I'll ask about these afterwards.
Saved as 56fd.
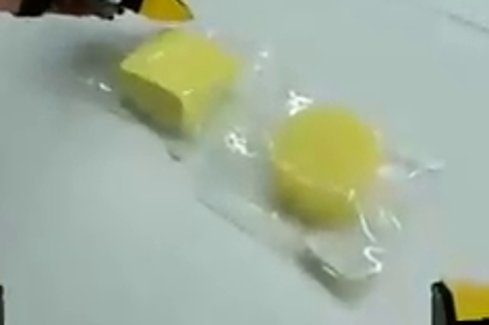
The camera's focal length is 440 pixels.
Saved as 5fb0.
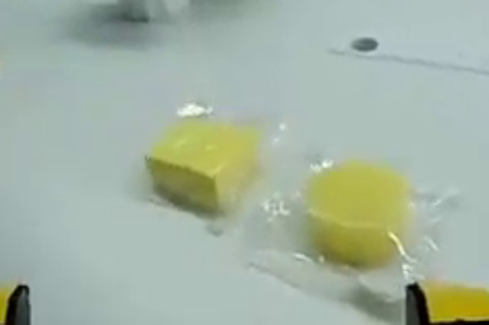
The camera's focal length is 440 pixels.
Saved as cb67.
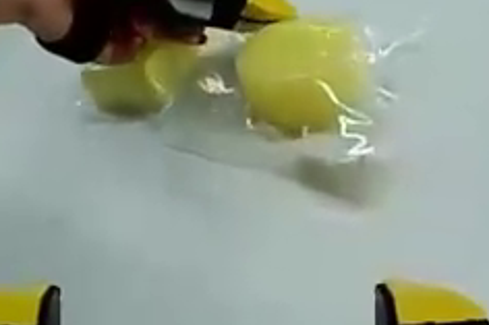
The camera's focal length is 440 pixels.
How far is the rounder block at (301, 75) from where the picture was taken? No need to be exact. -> Around 25 cm.
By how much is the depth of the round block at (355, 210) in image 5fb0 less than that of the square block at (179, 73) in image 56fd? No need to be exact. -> 7 cm.
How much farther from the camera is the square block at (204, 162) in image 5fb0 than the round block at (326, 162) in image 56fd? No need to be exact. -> 10 cm.
